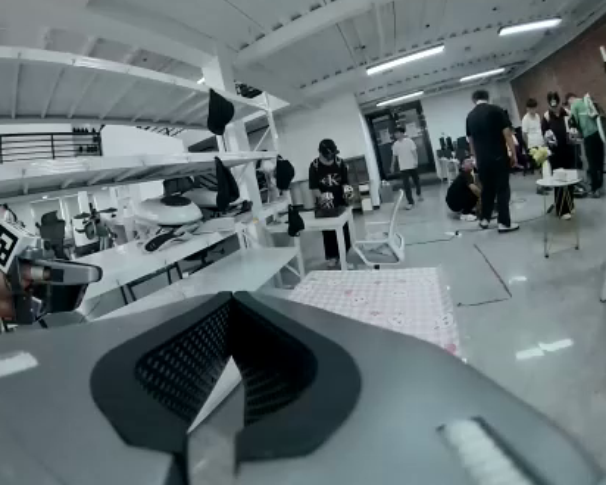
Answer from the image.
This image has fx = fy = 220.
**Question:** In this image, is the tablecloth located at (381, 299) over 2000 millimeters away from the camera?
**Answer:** no

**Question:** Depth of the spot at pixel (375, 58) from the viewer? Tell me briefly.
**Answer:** The distance from the camera to the spot at pixel (375, 58) is 308.5 centimeters.

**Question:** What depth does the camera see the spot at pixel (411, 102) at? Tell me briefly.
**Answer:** Measured from the camera, the spot at pixel (411, 102) is 485.6 centimeters away.

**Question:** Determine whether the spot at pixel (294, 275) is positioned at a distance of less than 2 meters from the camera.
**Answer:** no

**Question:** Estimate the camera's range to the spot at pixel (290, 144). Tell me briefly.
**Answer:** The distance between the lens and the spot at pixel (290, 144) is 488.6 centimeters.

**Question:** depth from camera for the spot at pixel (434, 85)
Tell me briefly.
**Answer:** Looking through the camera, the spot at pixel (434, 85) is about 429.3 centimeters away.

